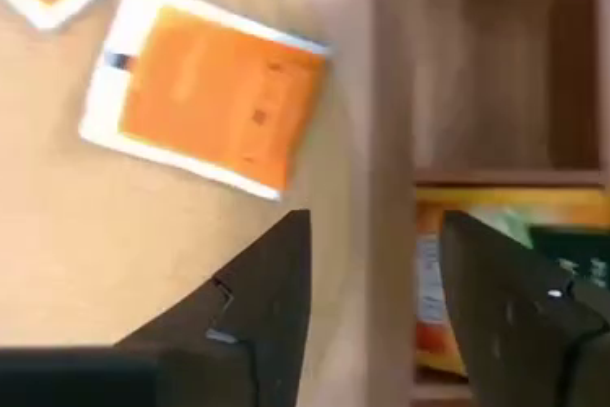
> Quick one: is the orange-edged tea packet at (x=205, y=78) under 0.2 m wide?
yes
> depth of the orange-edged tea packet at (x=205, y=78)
~20.8 cm
